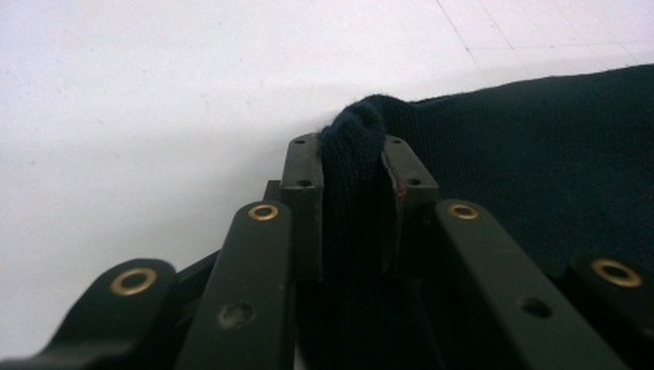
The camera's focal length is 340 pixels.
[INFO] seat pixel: no seat visible
[INFO] real distance the point at <239, 68> to the point at <171, 107> (cm): 3.0
[INFO] 3D distance between the point at <542, 68> and the point at <412, 316> (cm): 16.0
[INFO] knit pixel: <355, 178>
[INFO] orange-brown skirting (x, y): not in the image
